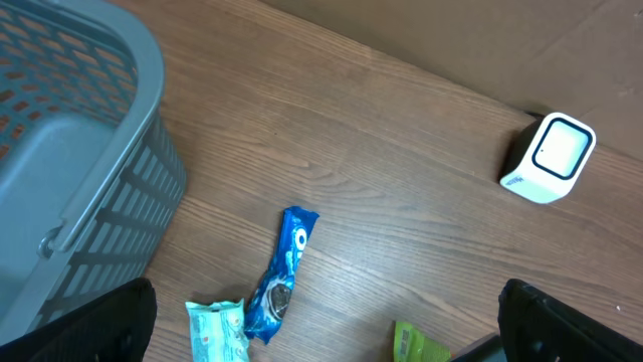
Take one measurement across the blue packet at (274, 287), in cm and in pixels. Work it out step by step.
Actual size ≈ 18.2 cm
Opposite edges: (257, 336), (303, 208)
Size in pixels = sqrt((303 - 257)^2 + (336 - 208)^2) = 136 px
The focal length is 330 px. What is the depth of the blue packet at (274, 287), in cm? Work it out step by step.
Depth = focal length * actual size / size in pixels = 330 * 18.2 / 136 = 44.2 cm
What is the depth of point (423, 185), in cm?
54.1
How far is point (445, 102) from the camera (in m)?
0.59
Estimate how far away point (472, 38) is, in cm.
51.7
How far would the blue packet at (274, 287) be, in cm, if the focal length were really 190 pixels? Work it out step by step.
Depth = focal length * actual size / size in pixels = 190 * 18.2 / 136 = 25.4 cm
